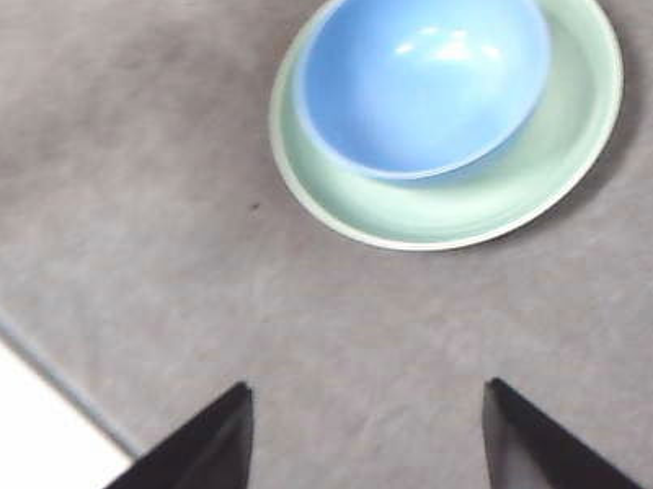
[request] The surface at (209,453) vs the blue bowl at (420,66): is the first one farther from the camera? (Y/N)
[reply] N
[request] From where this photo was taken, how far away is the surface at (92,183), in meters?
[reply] 0.507m
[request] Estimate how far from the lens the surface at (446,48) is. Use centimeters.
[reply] 43.7cm
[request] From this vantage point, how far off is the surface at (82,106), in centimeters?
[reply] 53.7cm
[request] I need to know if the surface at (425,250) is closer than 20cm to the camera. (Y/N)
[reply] N
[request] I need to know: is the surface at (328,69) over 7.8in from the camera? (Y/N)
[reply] Y
